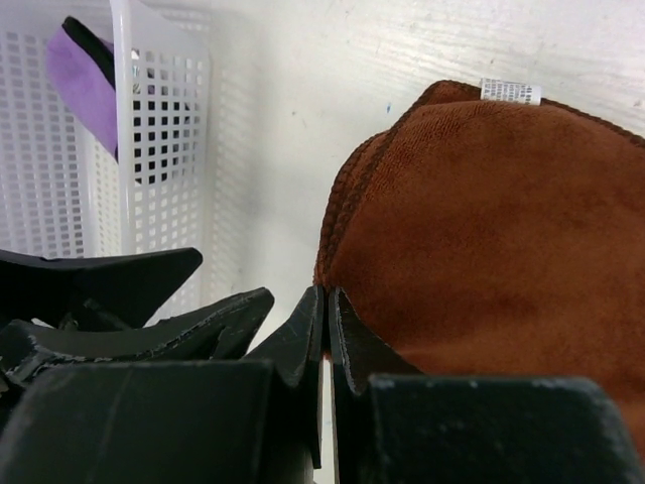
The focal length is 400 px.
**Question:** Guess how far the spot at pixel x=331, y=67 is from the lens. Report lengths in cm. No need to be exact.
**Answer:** 28 centimeters

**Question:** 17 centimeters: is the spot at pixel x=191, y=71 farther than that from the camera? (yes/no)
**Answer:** yes

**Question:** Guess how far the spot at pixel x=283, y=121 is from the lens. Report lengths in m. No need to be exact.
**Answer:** 0.31 meters

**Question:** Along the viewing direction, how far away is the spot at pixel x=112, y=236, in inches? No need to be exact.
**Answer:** 19 inches

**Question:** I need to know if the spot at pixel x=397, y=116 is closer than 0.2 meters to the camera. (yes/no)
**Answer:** no

